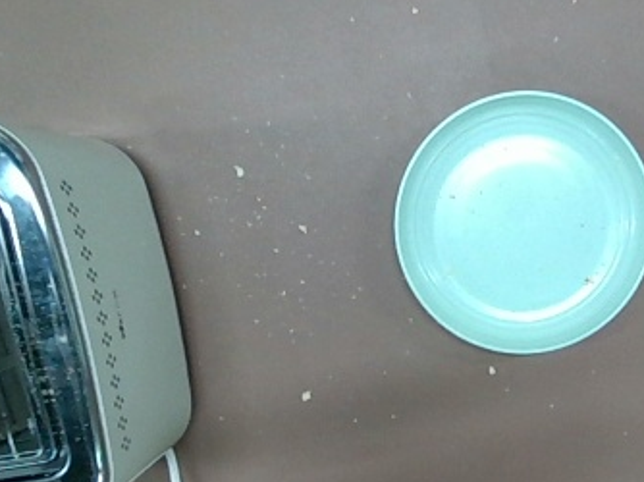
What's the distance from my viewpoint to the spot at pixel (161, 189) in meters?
0.618 metres.

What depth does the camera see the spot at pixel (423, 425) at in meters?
0.599 metres.

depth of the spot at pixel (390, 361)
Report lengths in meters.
0.600 metres.

